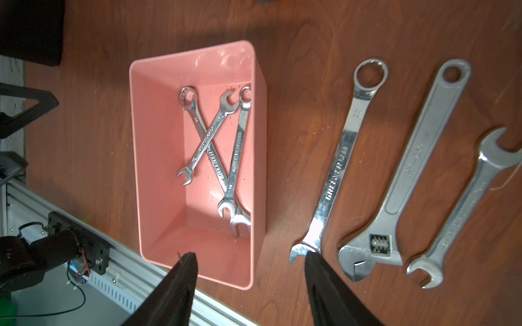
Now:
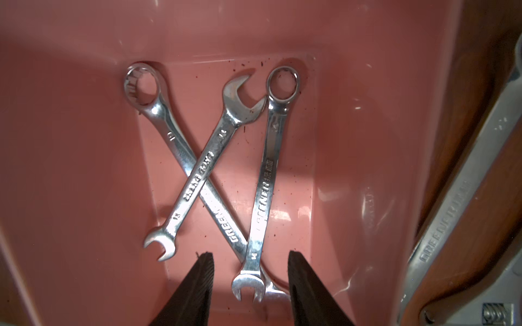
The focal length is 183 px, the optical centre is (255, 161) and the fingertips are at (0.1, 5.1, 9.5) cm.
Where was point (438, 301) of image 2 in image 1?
[347, 236]
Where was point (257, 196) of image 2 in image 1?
[233, 153]
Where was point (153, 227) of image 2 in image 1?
[182, 166]
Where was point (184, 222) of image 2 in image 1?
[197, 165]
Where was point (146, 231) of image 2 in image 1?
[178, 168]
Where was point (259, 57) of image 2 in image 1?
[238, 83]
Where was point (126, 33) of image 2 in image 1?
[183, 74]
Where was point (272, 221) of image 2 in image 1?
[242, 170]
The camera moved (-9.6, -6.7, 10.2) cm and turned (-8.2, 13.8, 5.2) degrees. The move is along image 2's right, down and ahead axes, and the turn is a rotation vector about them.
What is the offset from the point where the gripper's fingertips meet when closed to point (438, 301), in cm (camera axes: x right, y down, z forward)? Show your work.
In image 1: (347, 236)
Lens distortion: small
Without the rotation = (347, 236) rotated by (8.2, -13.8, -5.2) degrees = (299, 196)
Shift in x = 299 - 438 = -139 px
Pixels from centre = 299 - 255 = 44 px
Depth = (focal length * move right - pixels from centre * move ahead) / shift = (183 * (-9.6) - 44 * 10.2) / (-139) = (-1756.8 - 448.8) / (-139) = -2205.6 / (-139) = 15.9 cm
Right of the camera ~ 16.0 cm
Down from the camera ~ 11.4 cm
Offset = (right, down, depth) - fingertips = (16.0, 11.4, 15.9) - (0.1, 5.1, 9.5) = (15.9, 6.3, 6.4) cm
Would the fingertips close on that exact spot? no
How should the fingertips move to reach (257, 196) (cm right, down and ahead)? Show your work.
In image 1: (233, 153)
Lens distortion: small
Without the rotation = (233, 153) rotated by (8.2, -13.8, -5.2) degrees = (183, 129)
Shift in x = 183 - 257 = -74 px
Pixels from centre = 183 - 255 = -72 px
Depth = (focal length * move right - pixels from centre * move ahead) / shift = (183 * (-9.6) - (-72) * 10.2) / (-74) = (-1756.8 - (-734.4)) / (-74) = -1022.4 / (-74) = 13.8 cm
Right of the camera ~ 0.2 cm
Down from the camera ~ 2.5 cm
Offset = (right, down, depth) - fingertips = (0.2, 2.5, 13.8) - (0.1, 5.1, 9.5) = (0.1, -2.6, 4.3) cm
Would the fingertips close on that exact spot? no
